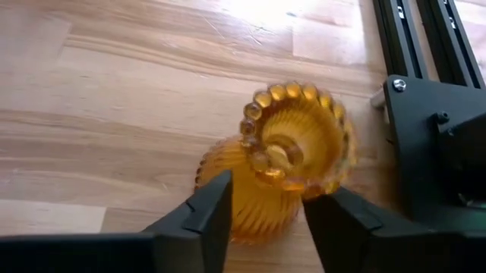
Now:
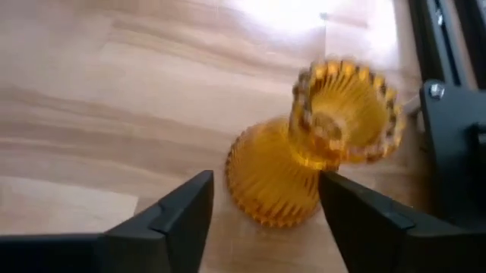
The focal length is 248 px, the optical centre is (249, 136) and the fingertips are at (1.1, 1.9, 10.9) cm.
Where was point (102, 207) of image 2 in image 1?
[67, 221]
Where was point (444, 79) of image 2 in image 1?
[407, 72]
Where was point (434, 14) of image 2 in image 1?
[396, 10]
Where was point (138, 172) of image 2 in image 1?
[106, 182]
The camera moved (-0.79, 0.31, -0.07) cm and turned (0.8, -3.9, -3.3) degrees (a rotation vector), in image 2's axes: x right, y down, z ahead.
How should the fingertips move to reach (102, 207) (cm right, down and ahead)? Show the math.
Match in image 1: (67, 221)
Lens distortion: small
With the camera's turn undone = (67, 221) rotated by (-0.8, 3.9, 3.3) degrees = (87, 211)
Disparity in x = 87 − 102 = -15 px
Pixels from centre = 87 − 249 = -162 px
Depth = (focal length × move right − pixels from centre × move ahead) ÷ disparity = (248 × (-0.79) − (-162) × (-0.07)) ÷ (-15) = (-195.92 − 11.34) ÷ (-15) = -207.26 ÷ (-15) = 13.8 cm
Right of the camera = (x − centre x) × depth ÷ focal length = (102 − 249) × 13.8 ÷ 248 = -8.2 cm
Down from the camera = (y − centre y) × depth ÷ focal length = (207 − 136) × 13.8 ÷ 248 = 4.0 cm
From the fingertips = (right, down, depth) − fingertips = (-8.2, 4.0, 13.8) − (1.1, 1.9, 10.9) = (-9.3, 2.1, 2.9) cm
Would the fingertips close on that exact spot? no
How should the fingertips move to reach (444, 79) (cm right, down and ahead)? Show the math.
Match in image 1: (407, 72)
Lens distortion: small
With the camera's turn undone = (407, 72) rotated by (-0.8, 3.9, 3.3) degrees = (435, 83)
Disparity in x = 435 − 444 = -9 px, too small to triangulate
Estimated depth ≈ 18.4 cm
Right of the camera ≈ 14.7 cm
Down from the camera ≈ -4.3 cm
From the fingertips = (right, down, depth) − fingertips = (14.7, -4.3, 18.4) − (1.1, 1.9, 10.9) = (13.6, -6.2, 7.5) cm
Would the fingertips close on that exact spot? no
